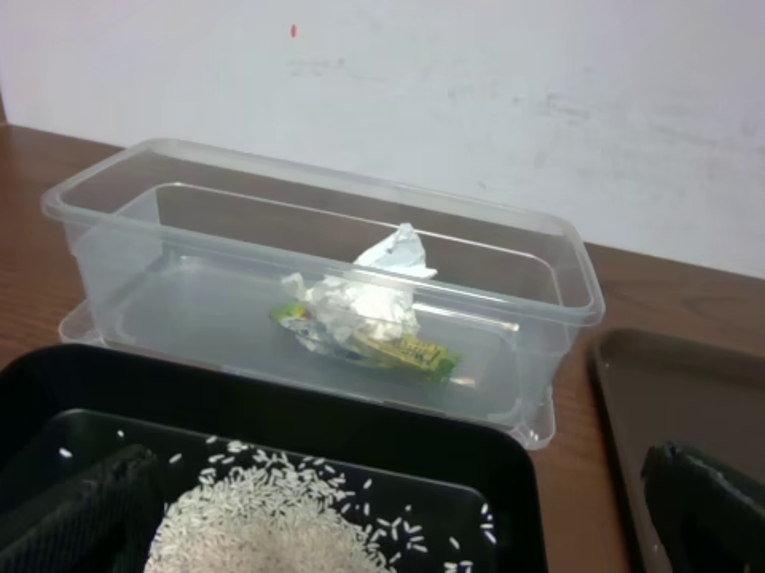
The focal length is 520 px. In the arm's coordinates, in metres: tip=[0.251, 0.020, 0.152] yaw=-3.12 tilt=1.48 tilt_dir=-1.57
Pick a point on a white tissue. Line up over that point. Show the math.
White tissue: at (353, 304)
Going straight down, the gripper lands: below the picture
Offset right in the picture: about -0.010 m
Offset up in the picture: about 0.174 m
Picture right, in the arm's axes = (cos(yaw), sin(yaw)) = (cos(-3.12), sin(-3.12)) = (-1.000, -0.022)
Picture up, in the arm's axes = (-sin(yaw), cos(yaw)) = (0.022, -1.000)
Move = offset right * picture right + offset up * picture up = -0.010 * (-1.000, -0.022) + 0.174 * (0.022, -1.000) = (0.014, -0.174) m
New position = tip + move = (0.251, 0.020) + (0.014, -0.174) = (0.265, -0.154) m
Length of the move = sqrt(0.014^2 + (-0.174)^2) = 0.175 m
Lined up before moving (within 0.02 m)? 0.175 >= 0.02, so no
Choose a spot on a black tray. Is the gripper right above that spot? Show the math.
Black tray: at (75, 392)
Going straight down, the gripper lands: below the picture
Offset right in the picture: about -0.153 m
Offset up in the picture: about 0.147 m
Picture right, in the arm's axes = (cos(yaw), sin(yaw)) = (cos(-3.12), sin(-3.12)) = (-1.000, -0.022)
Picture up, in the arm's axes = (-sin(yaw), cos(yaw)) = (0.022, -1.000)
Move = offset right * picture right + offset up * picture up = -0.153 * (-1.000, -0.022) + 0.147 * (0.022, -1.000) = (0.156, -0.144) m
New position = tip + move = (0.251, 0.020) + (0.156, -0.144) = (0.407, -0.124) m
Length of the move = sqrt(0.156^2 + (-0.144)^2) = 0.212 m
Lined up (within 0.02 m)? 0.212 >= 0.02, so no
